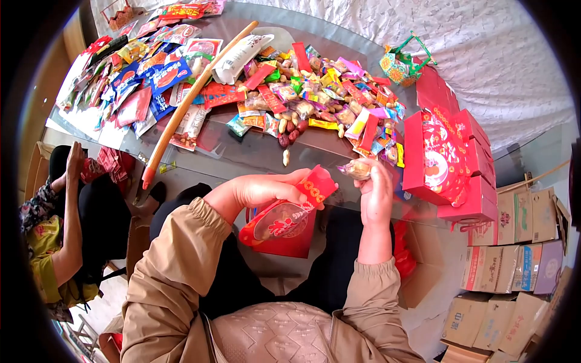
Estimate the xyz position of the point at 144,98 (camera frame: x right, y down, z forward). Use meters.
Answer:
(-0.414, -0.227, 0.320)

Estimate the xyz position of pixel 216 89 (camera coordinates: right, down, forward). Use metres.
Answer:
(-0.217, -0.246, 0.400)

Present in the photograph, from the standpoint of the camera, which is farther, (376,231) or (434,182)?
(434,182)

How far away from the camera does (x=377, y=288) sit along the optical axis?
0.985 feet

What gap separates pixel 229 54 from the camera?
0.362m

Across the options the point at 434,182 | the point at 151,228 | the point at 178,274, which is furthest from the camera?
the point at 434,182

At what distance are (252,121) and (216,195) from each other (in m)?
0.212

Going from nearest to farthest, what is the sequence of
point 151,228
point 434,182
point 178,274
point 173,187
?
1. point 178,274
2. point 151,228
3. point 434,182
4. point 173,187

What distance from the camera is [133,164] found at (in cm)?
61.5

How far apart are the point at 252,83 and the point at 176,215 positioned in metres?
0.345

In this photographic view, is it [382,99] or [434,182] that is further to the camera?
[382,99]

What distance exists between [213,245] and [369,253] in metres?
0.284

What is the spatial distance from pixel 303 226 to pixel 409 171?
386 millimetres

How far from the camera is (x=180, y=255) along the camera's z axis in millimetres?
218

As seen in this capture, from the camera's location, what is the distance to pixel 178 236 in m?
0.222

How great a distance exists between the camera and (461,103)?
772mm

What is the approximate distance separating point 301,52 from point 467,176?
0.670m

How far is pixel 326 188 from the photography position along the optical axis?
0.290 m

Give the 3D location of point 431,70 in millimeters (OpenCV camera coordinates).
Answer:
(728, -638, 705)

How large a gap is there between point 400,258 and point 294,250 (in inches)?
24.02

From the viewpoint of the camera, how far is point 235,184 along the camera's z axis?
0.279 meters

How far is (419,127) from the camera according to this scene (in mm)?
475
